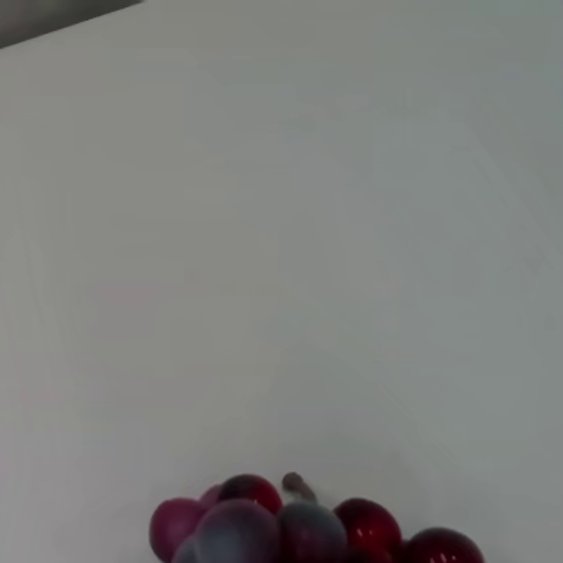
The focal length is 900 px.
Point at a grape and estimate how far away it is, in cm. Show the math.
Location: (238, 534)
Endpoints: (197, 548), (278, 536)
Span in the image = sqrt((278 - 197)**2 + (548 - 536)**2) = 82 px
Actual span ~ 1.7 cm
Depth = focal length * actual span / span in the image = 900 * 1.7 / 82 = 18.7 cm
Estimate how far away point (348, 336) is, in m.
0.29
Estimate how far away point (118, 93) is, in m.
0.37
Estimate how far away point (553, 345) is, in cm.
27.4
